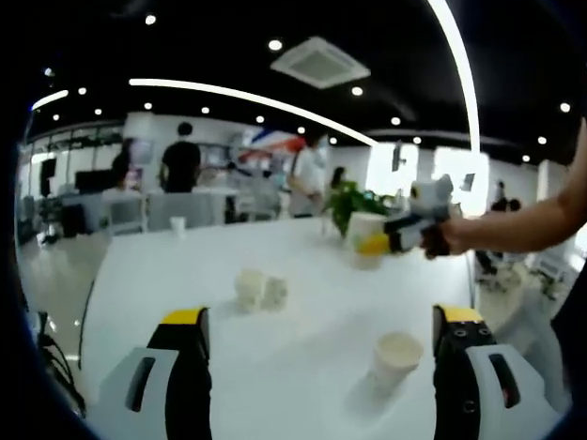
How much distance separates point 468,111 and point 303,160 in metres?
2.669

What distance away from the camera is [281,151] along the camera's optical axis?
5.973 meters

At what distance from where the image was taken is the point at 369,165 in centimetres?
596.5

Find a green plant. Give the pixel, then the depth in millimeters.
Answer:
(347, 201), 826 millimeters

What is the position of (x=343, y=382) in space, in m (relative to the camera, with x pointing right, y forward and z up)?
(0.071, 0.237, -0.263)

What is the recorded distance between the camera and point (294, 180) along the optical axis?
1711mm

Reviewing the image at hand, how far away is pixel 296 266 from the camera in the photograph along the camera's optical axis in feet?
2.221

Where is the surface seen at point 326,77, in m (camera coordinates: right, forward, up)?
(0.376, 2.140, 1.897)

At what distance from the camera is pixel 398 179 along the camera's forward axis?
5230 mm

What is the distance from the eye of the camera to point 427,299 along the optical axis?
1.525 feet

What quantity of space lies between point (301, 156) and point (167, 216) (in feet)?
3.933

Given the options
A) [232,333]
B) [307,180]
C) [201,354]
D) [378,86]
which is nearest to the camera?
[201,354]

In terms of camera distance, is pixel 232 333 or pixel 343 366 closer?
pixel 343 366

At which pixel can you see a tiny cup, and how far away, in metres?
[177, 224], 0.804 metres

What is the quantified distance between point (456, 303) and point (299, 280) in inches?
20.14

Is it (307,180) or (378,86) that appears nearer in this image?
(307,180)

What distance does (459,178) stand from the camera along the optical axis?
3.800 metres

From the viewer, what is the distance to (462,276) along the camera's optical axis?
59.9 cm

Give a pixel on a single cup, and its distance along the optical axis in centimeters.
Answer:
(395, 359), 18.6 centimeters

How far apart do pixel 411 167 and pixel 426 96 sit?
2831 millimetres
